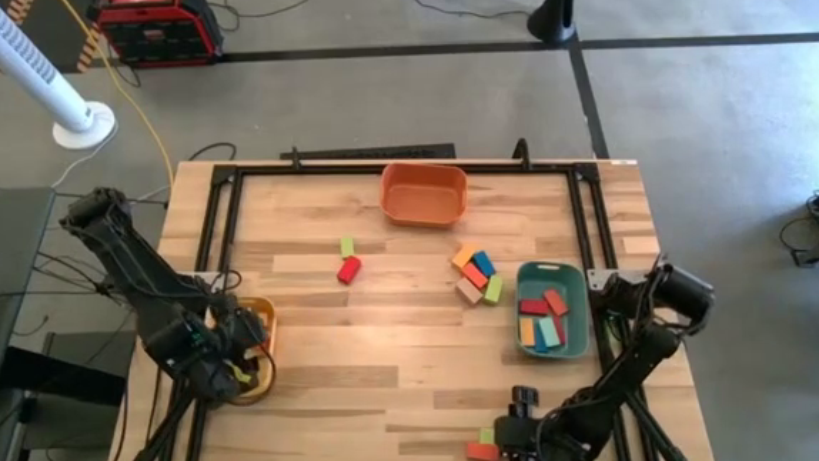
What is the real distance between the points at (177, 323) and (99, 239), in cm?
17.1
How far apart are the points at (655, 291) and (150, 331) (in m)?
0.732
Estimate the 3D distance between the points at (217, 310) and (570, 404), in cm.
63.0
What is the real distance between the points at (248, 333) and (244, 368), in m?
0.076
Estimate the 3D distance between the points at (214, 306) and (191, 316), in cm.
16.5
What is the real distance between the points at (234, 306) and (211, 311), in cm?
4.7
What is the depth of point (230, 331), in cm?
78.2
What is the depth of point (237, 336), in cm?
78.0
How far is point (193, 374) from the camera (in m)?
0.691
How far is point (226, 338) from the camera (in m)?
0.775
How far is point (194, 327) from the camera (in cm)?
67.2
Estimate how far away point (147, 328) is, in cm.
64.8
